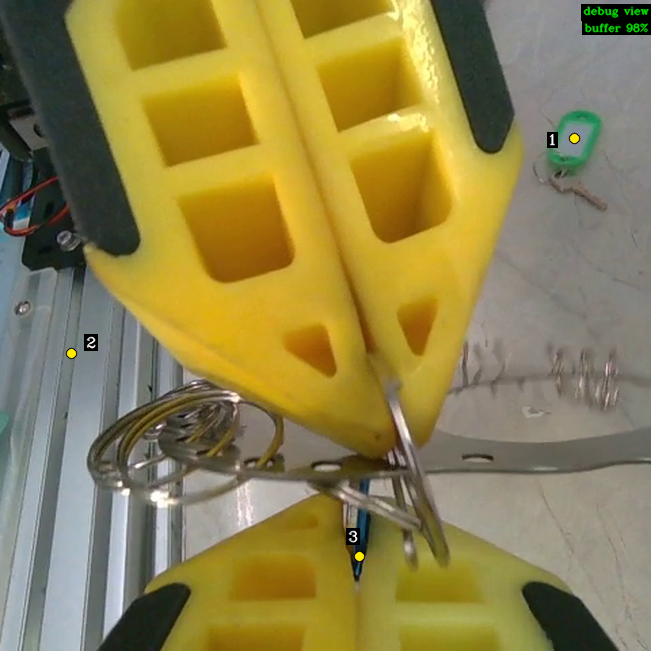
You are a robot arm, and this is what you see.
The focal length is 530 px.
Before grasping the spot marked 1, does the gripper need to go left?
nope
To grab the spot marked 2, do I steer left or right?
left
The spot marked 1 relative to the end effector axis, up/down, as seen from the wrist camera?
up by 3.6 centimeters
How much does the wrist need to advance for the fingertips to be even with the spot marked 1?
24.5 centimeters
